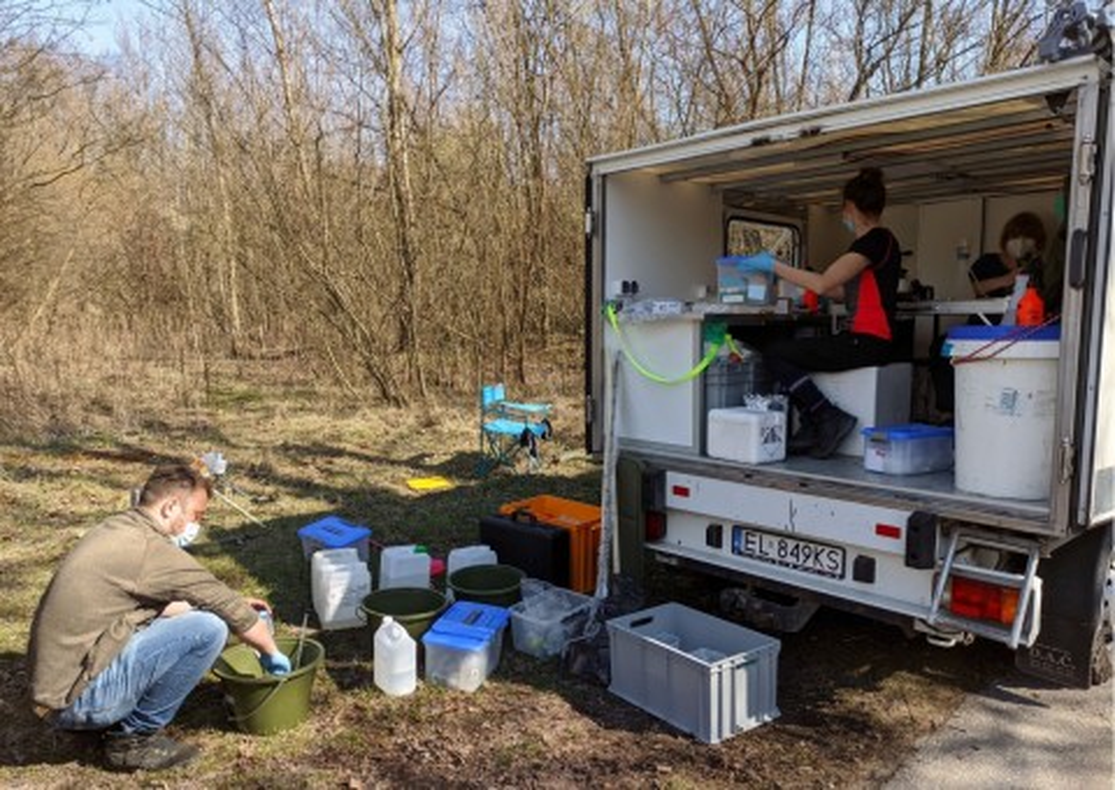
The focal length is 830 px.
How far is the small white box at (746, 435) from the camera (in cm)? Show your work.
Edge pixels: (706, 435), (787, 435)
Physical size: about 37.8 cm
Size in the image = 787 - 706 = 81 px
Distance = focal length * physical size / size in the image = 830 * 37.8 / 81 = 387.3 cm
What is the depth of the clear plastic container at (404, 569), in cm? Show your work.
Edge pixels: (379, 567), (430, 566)
Physical size: about 27.3 cm
Size in the image = sqrt((430 - 379)^2 + (567 - 566)^2) = 51 px
Distance = focal length * physical size / size in the image = 830 * 27.3 / 51 = 444.3 cm
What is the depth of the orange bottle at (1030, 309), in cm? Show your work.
Edge pixels: (1030, 285), (1030, 327)
Physical size: about 15.5 cm
Size in the image = 327 - 285 = 42 px
Distance = focal length * physical size / size in the image = 830 * 15.5 / 42 = 306.3 cm
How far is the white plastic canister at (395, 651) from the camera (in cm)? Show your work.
Edge pixels: (391, 616), (391, 697)
Physical size: about 33.5 cm
Size in the image = 697 - 616 = 81 px
Distance = focal length * physical size / size in the image = 830 * 33.5 / 81 = 343.3 cm
